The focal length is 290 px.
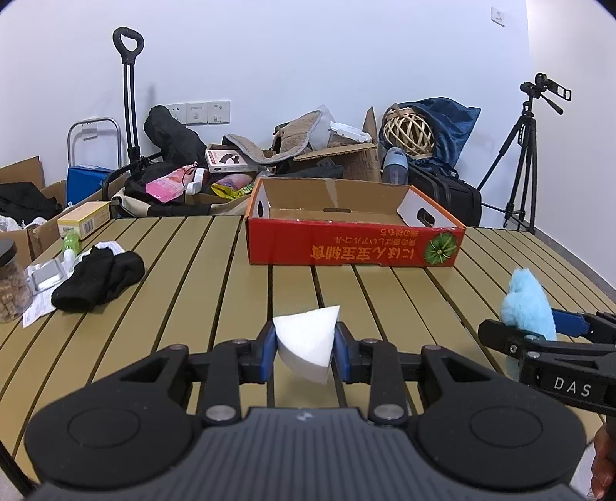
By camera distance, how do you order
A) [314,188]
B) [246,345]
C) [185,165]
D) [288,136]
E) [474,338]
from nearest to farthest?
[246,345] < [474,338] < [314,188] < [288,136] < [185,165]

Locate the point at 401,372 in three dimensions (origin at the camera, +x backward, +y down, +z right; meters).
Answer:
(-0.076, 0.033, 0.028)

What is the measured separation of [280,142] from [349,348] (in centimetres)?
85.3

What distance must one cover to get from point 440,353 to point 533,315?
112 mm

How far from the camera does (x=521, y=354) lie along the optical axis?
0.119 metres

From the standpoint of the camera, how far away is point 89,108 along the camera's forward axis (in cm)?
83.2

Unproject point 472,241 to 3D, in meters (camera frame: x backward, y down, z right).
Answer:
(-0.537, -0.036, 0.353)

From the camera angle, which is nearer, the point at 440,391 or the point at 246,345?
the point at 440,391

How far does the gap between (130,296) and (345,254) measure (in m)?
0.299

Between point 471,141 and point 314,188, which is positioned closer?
point 314,188

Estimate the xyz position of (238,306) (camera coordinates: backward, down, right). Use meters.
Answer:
(-0.325, 0.056, -0.078)

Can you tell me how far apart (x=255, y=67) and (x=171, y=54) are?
1.133 ft

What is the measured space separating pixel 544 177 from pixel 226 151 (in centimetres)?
164.1

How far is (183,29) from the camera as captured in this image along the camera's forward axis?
0.764 m

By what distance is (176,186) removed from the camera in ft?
2.313

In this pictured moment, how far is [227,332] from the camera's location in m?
0.285

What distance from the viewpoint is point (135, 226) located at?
50.9cm

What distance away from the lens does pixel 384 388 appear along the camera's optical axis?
0.227ft

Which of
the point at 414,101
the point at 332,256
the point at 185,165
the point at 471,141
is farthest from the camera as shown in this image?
the point at 471,141

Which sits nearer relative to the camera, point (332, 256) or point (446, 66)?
point (332, 256)

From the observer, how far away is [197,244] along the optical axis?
1.485ft

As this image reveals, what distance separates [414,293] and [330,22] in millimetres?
1038

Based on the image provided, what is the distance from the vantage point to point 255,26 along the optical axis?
2.622ft
